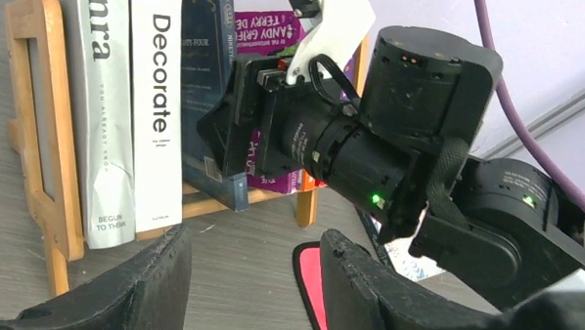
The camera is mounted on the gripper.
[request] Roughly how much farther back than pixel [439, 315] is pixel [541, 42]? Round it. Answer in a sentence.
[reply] The additional distance from the camera to pixel [541, 42], beyond pixel [439, 315], is 71cm.
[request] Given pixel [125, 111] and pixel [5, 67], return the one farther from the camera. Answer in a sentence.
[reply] Given pixel [125, 111] and pixel [5, 67], the farther one from the lens is pixel [5, 67].
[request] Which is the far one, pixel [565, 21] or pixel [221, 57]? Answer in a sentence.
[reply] Between pixel [565, 21] and pixel [221, 57], the one lying at greater depth is pixel [565, 21].
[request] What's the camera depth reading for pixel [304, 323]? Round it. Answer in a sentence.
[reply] From the look of it, pixel [304, 323] is 53cm from the camera.
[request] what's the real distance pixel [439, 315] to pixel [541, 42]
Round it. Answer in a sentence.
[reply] Measured in 3D, the distance from pixel [439, 315] to pixel [541, 42] is 85cm.
